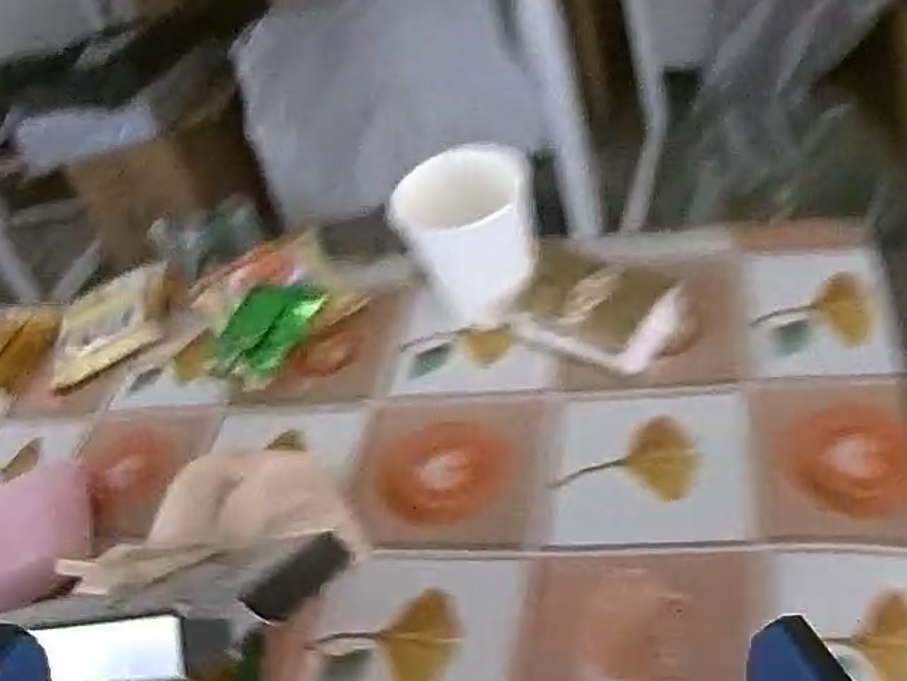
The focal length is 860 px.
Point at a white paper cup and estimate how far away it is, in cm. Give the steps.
Pixel: (460, 210)
Endpoints: (435, 157), (523, 286)
Size in pixels = sqrt((523 - 435)^2 + (286 - 157)^2) = 156 px
True size ≈ 8.5 cm
Depth = focal length * true size / size in pixels = 860 * 8.5 / 156 = 46.9 cm
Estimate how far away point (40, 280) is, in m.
1.734
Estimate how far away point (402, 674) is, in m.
0.337
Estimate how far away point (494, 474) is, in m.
0.399
